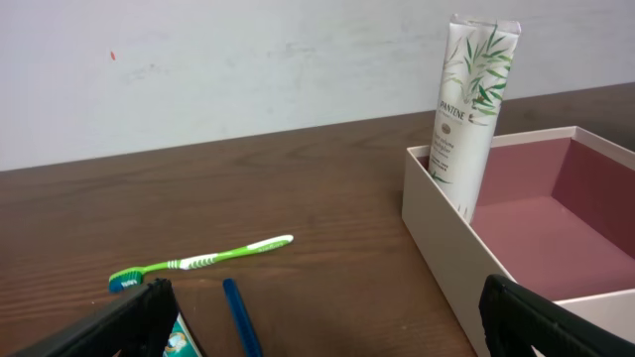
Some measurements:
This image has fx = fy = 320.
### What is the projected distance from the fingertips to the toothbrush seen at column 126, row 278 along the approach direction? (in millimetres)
Roughly 167 mm.

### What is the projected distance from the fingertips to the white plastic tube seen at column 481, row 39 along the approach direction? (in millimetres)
Roughly 179 mm.

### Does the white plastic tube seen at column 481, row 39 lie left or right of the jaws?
Right.

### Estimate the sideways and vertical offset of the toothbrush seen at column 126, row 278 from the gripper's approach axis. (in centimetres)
Left by 19.0 cm, down by 15.3 cm.

